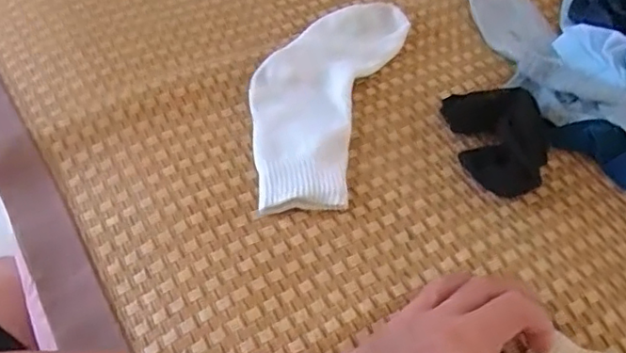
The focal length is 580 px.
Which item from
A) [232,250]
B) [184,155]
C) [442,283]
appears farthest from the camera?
[184,155]

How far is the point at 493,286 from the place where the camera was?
37.7 cm

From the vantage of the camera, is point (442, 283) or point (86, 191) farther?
point (86, 191)

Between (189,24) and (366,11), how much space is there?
0.185 metres

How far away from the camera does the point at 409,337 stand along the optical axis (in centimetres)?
35.5

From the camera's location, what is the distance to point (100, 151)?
50.3 centimetres

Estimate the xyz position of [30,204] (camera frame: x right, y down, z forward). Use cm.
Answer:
(-23.0, 2.3, 47.4)

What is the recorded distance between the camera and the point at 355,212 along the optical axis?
0.469 metres

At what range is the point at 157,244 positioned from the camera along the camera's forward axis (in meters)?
0.449

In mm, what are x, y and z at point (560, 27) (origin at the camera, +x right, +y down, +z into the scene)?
(262, -157, 615)

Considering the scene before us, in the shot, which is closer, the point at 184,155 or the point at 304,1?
the point at 184,155

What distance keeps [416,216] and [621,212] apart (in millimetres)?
170

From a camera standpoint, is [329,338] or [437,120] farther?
[437,120]

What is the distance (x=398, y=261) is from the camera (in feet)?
1.458

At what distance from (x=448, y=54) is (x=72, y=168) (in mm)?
374

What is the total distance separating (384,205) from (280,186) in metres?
0.086

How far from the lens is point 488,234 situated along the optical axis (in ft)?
1.485

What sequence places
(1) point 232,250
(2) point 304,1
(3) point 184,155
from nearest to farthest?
1. (1) point 232,250
2. (3) point 184,155
3. (2) point 304,1

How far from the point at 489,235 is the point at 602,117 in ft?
0.505

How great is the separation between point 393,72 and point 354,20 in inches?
2.71

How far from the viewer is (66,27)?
0.601 m

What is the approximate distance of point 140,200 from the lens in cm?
47.5

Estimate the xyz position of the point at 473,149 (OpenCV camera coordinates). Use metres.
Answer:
(0.139, -0.024, 0.505)
